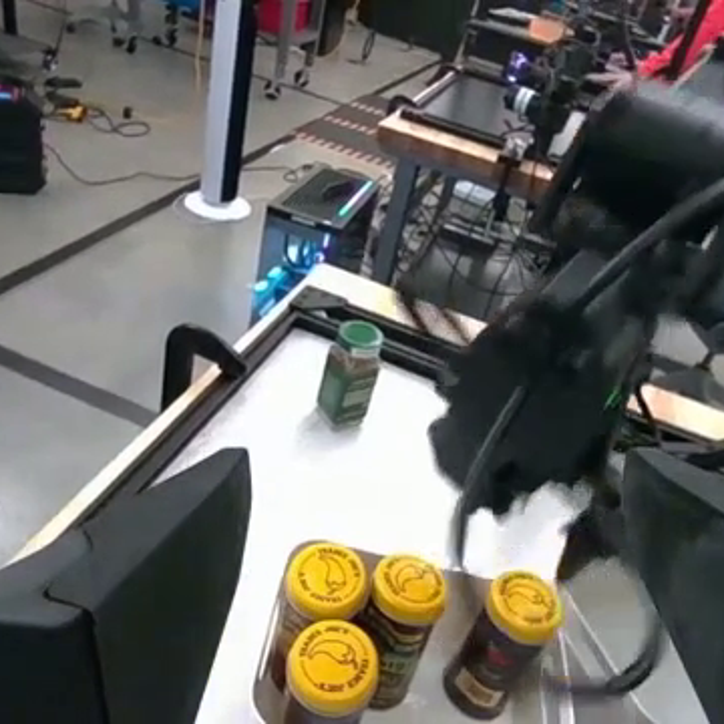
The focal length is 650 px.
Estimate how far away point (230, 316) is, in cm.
231.6
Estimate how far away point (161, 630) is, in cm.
7.2
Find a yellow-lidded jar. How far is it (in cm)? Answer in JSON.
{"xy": [332, 664], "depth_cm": 35.2}
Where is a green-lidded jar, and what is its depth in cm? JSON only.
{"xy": [350, 371], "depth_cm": 64.1}
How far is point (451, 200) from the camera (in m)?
2.926
